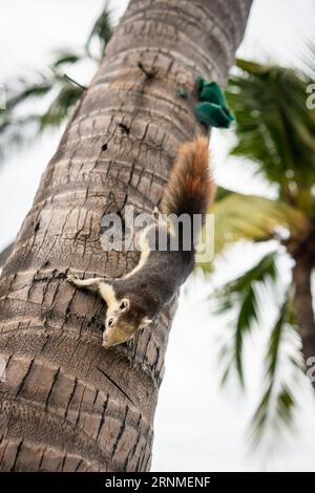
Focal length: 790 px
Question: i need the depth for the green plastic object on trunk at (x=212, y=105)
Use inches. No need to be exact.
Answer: 48 inches

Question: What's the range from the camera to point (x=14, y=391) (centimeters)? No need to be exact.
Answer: 85 centimeters

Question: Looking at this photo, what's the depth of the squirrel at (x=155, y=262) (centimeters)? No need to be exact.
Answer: 109 centimeters

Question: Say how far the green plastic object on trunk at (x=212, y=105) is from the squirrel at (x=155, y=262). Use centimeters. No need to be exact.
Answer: 29 centimeters

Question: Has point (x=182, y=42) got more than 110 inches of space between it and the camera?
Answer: No

